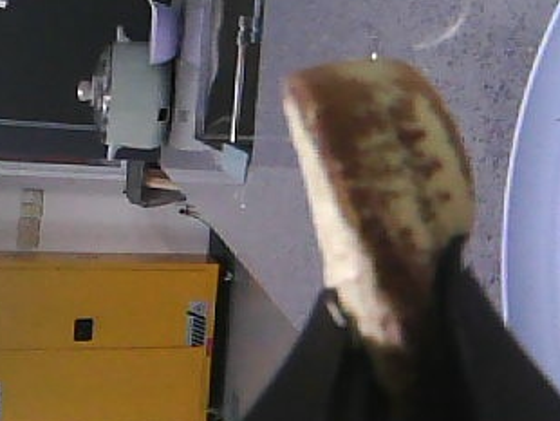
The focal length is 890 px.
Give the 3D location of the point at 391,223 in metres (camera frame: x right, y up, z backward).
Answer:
(0.013, -0.002, -0.104)

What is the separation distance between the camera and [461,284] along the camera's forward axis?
0.341 ft

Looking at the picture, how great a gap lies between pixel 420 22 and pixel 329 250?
15.29 inches

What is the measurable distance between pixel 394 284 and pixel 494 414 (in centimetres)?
2.4

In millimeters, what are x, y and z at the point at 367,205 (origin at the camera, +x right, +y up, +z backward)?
(10, 1, -104)

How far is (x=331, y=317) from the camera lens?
0.104 m

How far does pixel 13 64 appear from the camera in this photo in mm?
1641

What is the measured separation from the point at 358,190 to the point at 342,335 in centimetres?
1.7

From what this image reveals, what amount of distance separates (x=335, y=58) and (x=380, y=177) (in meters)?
0.533

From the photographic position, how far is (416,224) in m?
0.105

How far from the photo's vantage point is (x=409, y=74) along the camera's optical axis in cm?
11.6

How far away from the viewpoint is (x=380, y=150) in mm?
107

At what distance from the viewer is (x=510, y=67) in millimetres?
370

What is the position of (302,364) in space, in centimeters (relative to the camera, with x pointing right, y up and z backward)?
(0.2, -1.6, -9.4)

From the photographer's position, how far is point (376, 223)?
104 mm

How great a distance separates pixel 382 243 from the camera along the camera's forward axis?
0.338ft
